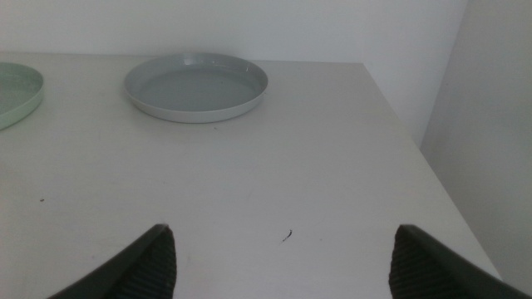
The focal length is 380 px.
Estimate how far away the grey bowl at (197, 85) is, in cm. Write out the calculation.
True span ~ 18.3 cm
Edges: (125, 90), (267, 85)
Apparent span = sqrt((267 - 125)**2 + (90 - 85)**2) = 142 px
Distance = focal length * true span / apparent span = 380 * 18.3 / 142 = 49.0 cm
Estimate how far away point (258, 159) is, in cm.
39.6
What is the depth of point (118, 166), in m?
0.375
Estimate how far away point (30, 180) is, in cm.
35.1
